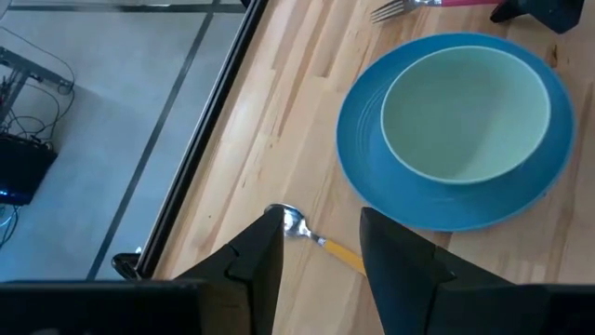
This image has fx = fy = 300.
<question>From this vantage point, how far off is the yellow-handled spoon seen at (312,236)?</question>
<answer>About 1.3ft.</answer>
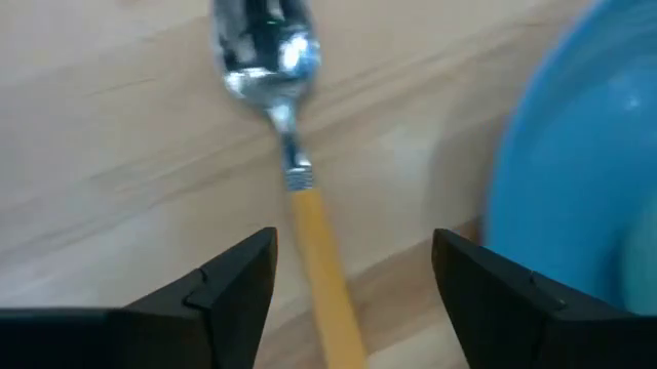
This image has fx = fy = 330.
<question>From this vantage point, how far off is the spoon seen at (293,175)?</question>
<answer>About 0.5ft.</answer>
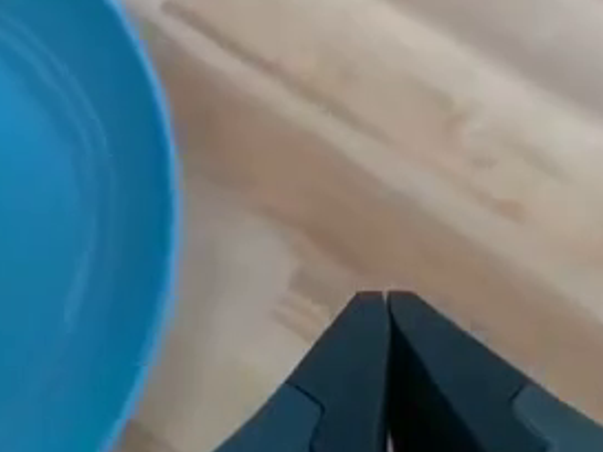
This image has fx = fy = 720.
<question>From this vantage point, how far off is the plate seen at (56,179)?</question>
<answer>About 0.8ft.</answer>
